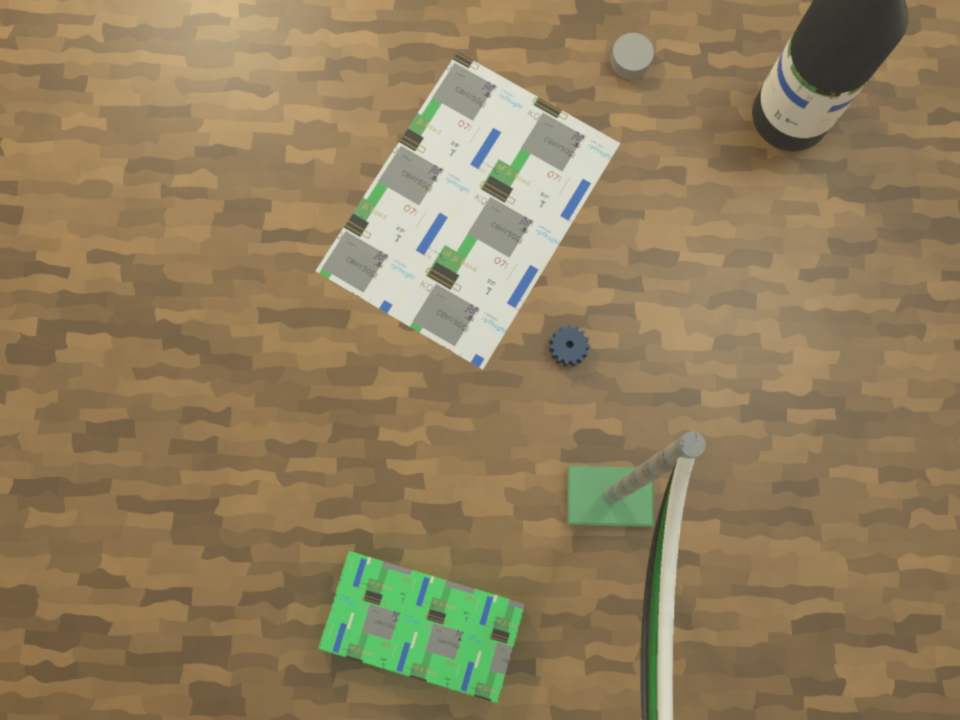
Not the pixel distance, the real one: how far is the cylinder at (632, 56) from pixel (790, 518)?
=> 0.53 m.
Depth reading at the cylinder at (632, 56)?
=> 1.29 m.
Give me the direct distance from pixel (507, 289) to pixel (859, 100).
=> 0.45 m.
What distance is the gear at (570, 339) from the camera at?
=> 1.23 m.
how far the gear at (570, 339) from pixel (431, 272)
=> 0.17 m.
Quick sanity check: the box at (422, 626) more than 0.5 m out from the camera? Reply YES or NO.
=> YES.
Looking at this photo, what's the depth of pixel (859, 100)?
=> 1.31 m.
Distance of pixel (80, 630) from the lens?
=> 1.18 m.
